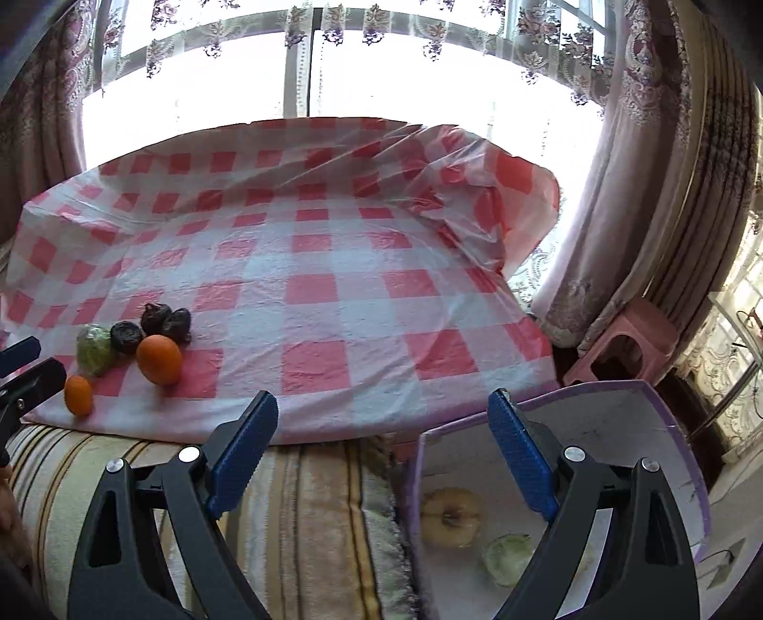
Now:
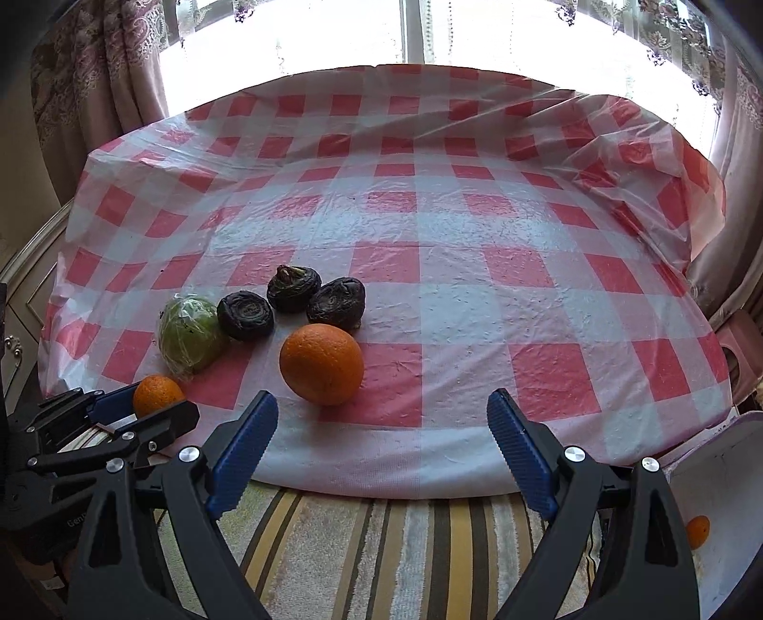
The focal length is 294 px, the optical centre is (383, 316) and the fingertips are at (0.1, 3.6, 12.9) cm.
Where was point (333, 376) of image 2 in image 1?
[157, 365]
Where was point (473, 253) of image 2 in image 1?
[278, 283]
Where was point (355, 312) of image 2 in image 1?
[183, 330]
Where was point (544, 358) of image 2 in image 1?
[308, 352]
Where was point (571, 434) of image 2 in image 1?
[318, 403]
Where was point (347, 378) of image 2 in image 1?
[167, 367]
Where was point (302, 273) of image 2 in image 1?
[159, 308]
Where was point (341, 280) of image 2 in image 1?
[177, 310]
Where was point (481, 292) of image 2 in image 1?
[274, 311]
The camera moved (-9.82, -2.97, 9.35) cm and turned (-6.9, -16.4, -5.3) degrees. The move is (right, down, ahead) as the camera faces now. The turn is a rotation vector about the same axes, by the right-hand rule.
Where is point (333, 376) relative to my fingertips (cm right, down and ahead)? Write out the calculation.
In image 1: (157, 365)
Lens distortion: too large to triangulate
Estimated depth: about 13.5 cm
Right of the camera = (x - centre x) * depth / focal length = (333 - 383) * 13.5 / 294 = -2.3 cm
Down from the camera = (y - centre y) * depth / focal length = (376 - 316) * 13.5 / 294 = 2.8 cm
Offset = (right, down, depth) - fingertips = (-2.3, 2.8, 13.5) - (0.1, 3.6, 12.9) = (-2.4, -0.8, 0.6) cm
Between the fingers? maybe
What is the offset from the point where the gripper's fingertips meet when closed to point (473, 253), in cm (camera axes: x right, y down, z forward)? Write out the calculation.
In image 1: (278, 283)
Lens distortion: too large to triangulate
Estimated depth: about 24.5 cm
Right of the camera: about 7.9 cm
Down from the camera: about -5.6 cm
Offset = (right, down, depth) - fingertips = (7.9, -5.6, 24.5) - (0.1, 3.6, 12.9) = (7.8, -9.2, 11.6) cm
Between the fingers? no
